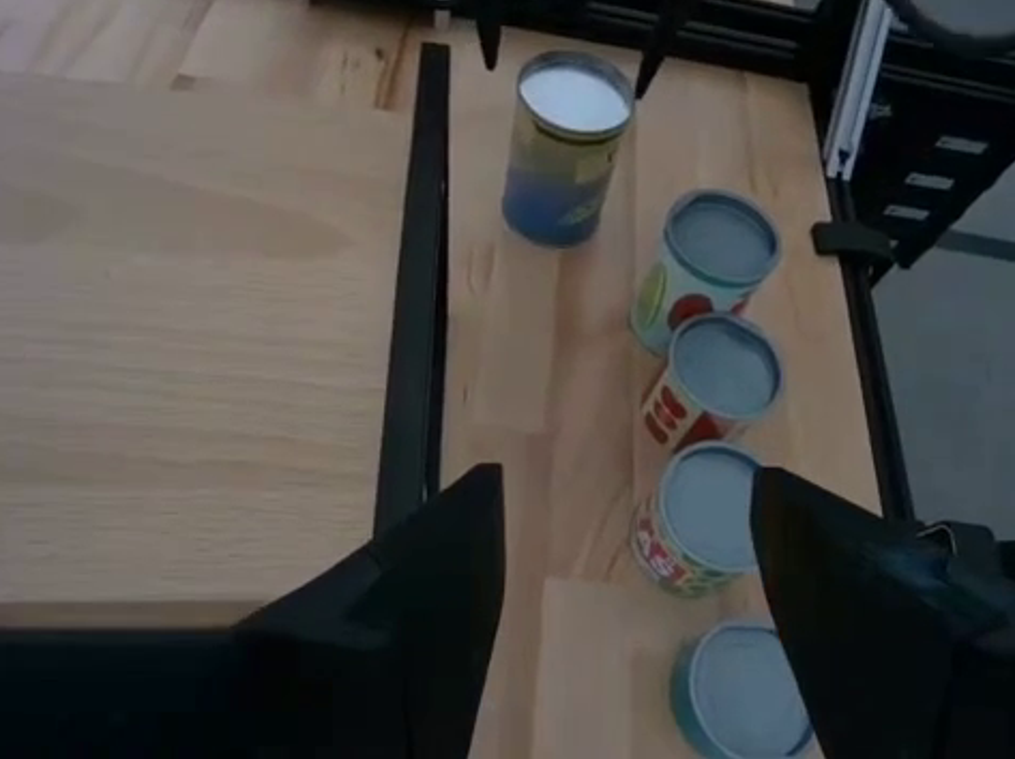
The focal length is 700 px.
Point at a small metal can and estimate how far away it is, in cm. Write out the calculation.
Position in the image: (713, 391)
Edges: (666, 364), (764, 413)
Span in pixels = √((764 − 666)² + (413 − 364)²) = 110 px
Real span ≈ 5.7 cm
Distance from the camera = focal length × real span / span in pixels = 700 × 5.7 / 110 = 36.3 cm
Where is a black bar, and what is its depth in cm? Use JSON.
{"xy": [413, 410], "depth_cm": 18.8}
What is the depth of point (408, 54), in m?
0.524
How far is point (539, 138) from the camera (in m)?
0.382
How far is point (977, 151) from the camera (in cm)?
63.6
